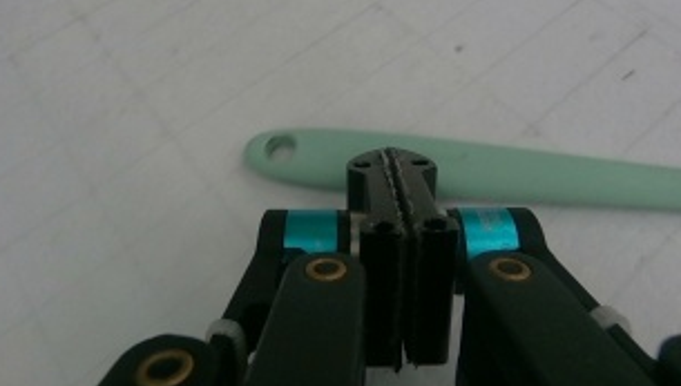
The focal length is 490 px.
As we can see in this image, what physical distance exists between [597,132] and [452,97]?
3.7 centimetres

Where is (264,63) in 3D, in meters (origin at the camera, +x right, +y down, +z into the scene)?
(-0.022, -0.037, 0.136)

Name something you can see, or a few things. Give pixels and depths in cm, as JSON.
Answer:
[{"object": "green handle", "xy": [534, 177], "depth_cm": 11.5}]

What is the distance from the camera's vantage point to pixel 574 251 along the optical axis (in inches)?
4.25

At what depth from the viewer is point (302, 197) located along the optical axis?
118 mm

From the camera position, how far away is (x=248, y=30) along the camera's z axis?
5.58 inches

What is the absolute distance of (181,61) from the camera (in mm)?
138

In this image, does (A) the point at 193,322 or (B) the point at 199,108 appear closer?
(A) the point at 193,322

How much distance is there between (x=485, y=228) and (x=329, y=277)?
0.102 feet

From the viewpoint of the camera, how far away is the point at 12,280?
112mm

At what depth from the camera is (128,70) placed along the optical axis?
0.137 m

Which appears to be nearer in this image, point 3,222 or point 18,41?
point 3,222

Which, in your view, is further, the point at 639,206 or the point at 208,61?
the point at 208,61

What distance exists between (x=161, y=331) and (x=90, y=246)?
0.029m

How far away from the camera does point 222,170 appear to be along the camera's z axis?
0.122 meters

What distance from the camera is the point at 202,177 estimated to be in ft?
0.397

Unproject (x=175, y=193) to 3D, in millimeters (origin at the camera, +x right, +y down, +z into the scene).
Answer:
(-41, 0, 120)

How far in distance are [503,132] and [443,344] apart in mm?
62
